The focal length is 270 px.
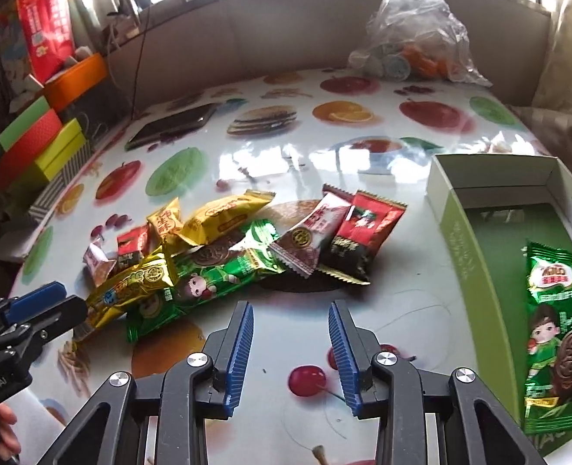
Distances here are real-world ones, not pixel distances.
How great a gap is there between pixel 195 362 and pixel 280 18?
58.8cm

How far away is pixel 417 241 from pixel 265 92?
1.206 ft

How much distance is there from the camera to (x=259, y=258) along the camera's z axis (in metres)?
0.175

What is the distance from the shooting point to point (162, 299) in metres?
0.164

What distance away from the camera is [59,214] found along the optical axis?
326 mm

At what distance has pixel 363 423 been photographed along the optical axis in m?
0.107

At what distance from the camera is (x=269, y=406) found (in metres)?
0.123

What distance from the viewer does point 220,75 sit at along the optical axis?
1.697 ft

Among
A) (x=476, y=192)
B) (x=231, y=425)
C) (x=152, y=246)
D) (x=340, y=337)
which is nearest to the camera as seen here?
(x=340, y=337)

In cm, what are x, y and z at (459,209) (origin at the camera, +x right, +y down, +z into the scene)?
(10.3, -1.4, 13.4)

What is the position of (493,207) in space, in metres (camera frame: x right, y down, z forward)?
(0.167, -0.021, 0.168)

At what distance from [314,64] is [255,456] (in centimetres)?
60.5

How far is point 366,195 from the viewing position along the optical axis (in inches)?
7.14

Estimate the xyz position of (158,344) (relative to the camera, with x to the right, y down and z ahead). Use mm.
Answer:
(-88, 76, 157)

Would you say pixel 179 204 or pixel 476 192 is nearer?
pixel 476 192

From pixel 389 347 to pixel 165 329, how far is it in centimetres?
14.5

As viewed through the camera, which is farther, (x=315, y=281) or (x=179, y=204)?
(x=179, y=204)

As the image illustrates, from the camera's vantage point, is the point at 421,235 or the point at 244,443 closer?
the point at 244,443

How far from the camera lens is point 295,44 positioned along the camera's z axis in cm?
45.2

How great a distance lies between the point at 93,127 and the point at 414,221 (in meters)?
0.717

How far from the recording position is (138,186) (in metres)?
0.301

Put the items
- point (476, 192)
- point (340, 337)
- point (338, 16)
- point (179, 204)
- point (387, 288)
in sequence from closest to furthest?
1. point (340, 337)
2. point (387, 288)
3. point (476, 192)
4. point (179, 204)
5. point (338, 16)

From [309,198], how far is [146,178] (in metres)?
0.223
